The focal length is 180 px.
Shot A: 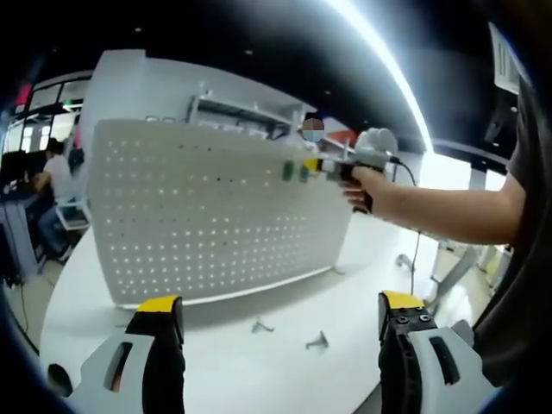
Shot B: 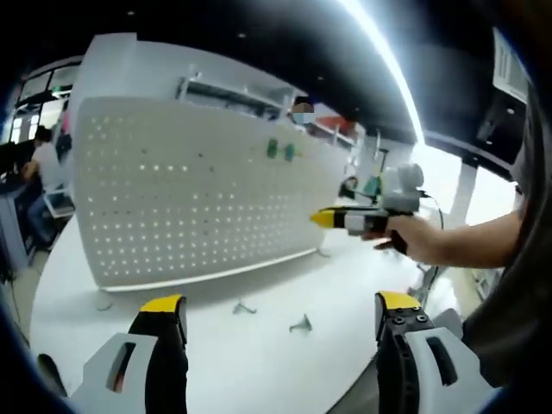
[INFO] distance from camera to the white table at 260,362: 22.4 centimetres.
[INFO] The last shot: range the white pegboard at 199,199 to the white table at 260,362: 31.1 centimetres.
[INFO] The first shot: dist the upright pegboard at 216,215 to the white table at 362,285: 52.2 centimetres.
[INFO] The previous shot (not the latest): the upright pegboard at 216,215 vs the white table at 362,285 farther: The white table.
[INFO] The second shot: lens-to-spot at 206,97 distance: 213.6 centimetres.
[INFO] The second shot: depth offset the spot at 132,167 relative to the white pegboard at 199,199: -10.2 centimetres.
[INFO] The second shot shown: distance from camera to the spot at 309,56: 209.3 centimetres.
